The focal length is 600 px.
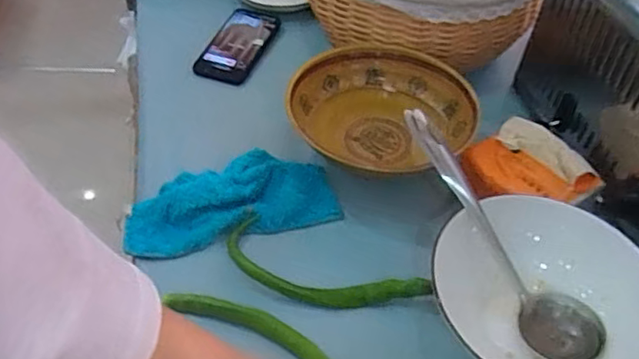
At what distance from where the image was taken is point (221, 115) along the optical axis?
2.933ft

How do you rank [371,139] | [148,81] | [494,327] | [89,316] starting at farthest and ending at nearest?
[148,81], [371,139], [494,327], [89,316]

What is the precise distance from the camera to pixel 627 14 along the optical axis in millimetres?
618

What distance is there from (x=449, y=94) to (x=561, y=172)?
0.533 ft

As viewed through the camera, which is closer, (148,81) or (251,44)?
(251,44)

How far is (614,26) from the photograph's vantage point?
0.64m

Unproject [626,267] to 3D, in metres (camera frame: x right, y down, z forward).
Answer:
(0.281, 0.081, 0.561)

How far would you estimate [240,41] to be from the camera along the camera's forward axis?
846 mm

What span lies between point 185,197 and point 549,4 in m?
0.51

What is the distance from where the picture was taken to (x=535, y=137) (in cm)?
64.5

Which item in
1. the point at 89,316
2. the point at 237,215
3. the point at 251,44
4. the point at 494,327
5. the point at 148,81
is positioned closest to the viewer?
the point at 89,316

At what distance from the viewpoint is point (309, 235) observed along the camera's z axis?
641mm

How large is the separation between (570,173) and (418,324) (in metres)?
0.23

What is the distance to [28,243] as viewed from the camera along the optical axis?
0.762 feet

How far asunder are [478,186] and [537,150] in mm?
70

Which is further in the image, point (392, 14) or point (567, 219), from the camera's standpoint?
point (392, 14)

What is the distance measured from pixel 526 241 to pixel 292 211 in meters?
0.24

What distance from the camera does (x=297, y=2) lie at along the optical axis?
36.02 inches

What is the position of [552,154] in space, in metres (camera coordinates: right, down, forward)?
(0.241, -0.026, 0.628)

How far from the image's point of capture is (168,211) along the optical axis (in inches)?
24.44

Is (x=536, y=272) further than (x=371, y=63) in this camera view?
No

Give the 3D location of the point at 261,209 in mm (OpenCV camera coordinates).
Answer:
(-61, 32, 637)

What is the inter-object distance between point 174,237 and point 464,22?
425 mm
